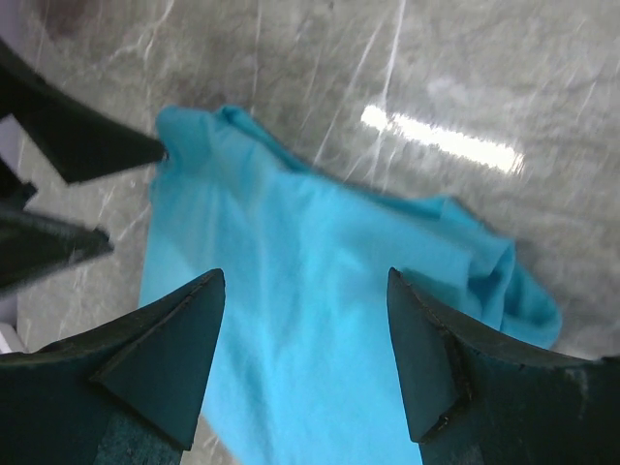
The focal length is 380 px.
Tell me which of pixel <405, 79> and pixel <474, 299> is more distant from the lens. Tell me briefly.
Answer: As for pixel <405, 79> and pixel <474, 299>, the farther away is pixel <405, 79>.
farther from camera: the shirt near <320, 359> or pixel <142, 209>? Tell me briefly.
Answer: Between the shirt near <320, 359> and pixel <142, 209>, the object deeper in the scene is pixel <142, 209>.
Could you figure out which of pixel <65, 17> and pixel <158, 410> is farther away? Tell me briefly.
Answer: Of pixel <65, 17> and pixel <158, 410>, the more distant from the viewpoint is pixel <65, 17>.
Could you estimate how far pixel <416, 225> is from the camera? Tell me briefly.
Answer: Along the camera's viewing axis, pixel <416, 225> is 17.2 centimeters out.
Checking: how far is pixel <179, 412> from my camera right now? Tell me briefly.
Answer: Pixel <179, 412> sits 10.1 centimeters from the camera.
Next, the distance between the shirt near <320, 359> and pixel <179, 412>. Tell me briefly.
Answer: Straight-line distance, the shirt near <320, 359> to pixel <179, 412>: 12.1 centimeters.
